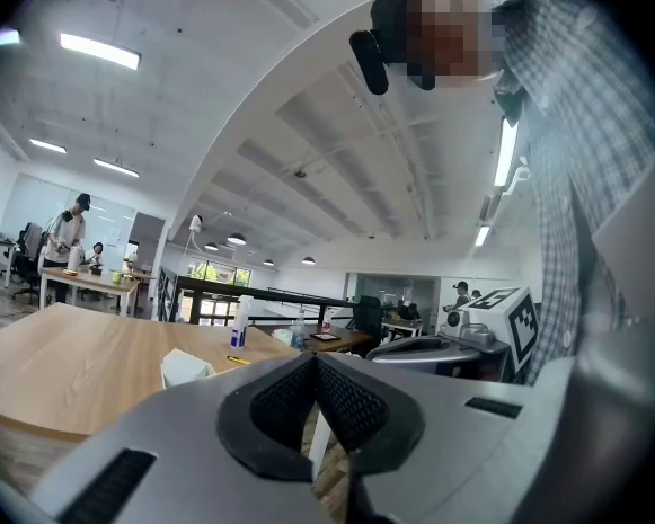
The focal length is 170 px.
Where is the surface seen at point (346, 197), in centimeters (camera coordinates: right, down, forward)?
(51.5, -170.1, 435.4)

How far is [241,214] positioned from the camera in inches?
196.81

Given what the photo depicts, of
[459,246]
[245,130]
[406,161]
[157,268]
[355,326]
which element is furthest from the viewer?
[459,246]

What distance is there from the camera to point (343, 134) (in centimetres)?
244.2

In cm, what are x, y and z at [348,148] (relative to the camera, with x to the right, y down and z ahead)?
(40.0, -202.6, 272.0)

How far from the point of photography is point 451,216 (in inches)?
160.66

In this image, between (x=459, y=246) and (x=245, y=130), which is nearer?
(x=245, y=130)

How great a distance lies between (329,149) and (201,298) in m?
3.045

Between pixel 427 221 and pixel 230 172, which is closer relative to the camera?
pixel 230 172

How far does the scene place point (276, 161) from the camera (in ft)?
10.809

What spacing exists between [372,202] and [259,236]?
4.199 metres

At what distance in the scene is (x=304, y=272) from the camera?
6.240 m

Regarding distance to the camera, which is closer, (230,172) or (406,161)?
(406,161)

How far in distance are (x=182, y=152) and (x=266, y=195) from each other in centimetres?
237.9

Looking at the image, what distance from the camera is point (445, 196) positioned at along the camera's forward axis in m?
3.388

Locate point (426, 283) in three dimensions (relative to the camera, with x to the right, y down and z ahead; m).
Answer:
(3.183, 0.663, 5.043)

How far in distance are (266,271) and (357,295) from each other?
3.412 metres

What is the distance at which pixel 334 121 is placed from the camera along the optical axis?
2.191 meters

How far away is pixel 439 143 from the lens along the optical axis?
2.150m

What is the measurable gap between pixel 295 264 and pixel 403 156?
499.6 centimetres

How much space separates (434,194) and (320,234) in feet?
12.403

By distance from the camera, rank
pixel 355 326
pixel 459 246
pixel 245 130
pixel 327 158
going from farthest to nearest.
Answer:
1. pixel 459 246
2. pixel 327 158
3. pixel 355 326
4. pixel 245 130

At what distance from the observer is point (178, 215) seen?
2.766 m
